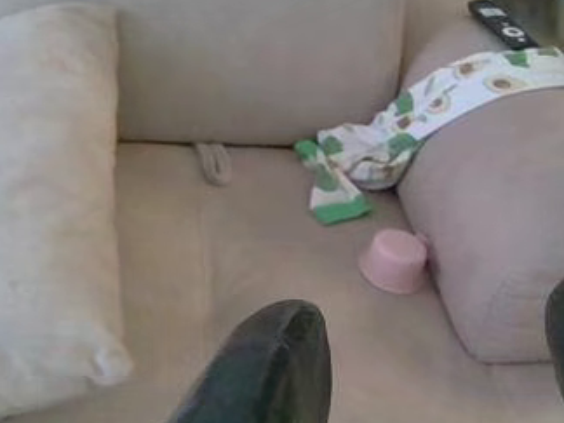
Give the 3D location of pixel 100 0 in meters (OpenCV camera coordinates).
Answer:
(-0.225, -0.262, 0.940)

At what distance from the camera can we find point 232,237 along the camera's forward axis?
84.9cm

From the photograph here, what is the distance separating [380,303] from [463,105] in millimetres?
283

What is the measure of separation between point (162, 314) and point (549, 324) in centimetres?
64.7

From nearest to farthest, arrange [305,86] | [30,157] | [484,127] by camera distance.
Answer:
[30,157] < [484,127] < [305,86]

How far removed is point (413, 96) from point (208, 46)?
27.7 centimetres

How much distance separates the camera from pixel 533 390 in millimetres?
688

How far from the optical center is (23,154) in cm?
66.3

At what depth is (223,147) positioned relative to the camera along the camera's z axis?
1015 millimetres

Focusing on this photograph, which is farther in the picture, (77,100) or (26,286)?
(77,100)

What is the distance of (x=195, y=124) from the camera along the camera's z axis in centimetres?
100.4

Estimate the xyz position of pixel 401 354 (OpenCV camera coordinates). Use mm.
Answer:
(121, 146, 715)

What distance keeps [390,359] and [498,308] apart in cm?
12.0

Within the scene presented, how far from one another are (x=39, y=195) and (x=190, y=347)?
0.195 m

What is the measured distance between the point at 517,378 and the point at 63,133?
505mm

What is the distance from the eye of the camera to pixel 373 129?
3.163 ft

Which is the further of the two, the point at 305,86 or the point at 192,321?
the point at 305,86

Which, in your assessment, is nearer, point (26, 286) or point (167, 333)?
point (26, 286)

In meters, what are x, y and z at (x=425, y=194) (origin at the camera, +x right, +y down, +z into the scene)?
(0.176, -0.021, 0.866)

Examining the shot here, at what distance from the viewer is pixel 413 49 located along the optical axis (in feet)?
3.360

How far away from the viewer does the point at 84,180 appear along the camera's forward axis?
66.6 cm

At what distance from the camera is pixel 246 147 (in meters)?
1.020

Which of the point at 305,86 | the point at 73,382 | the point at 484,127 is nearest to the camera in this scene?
the point at 73,382
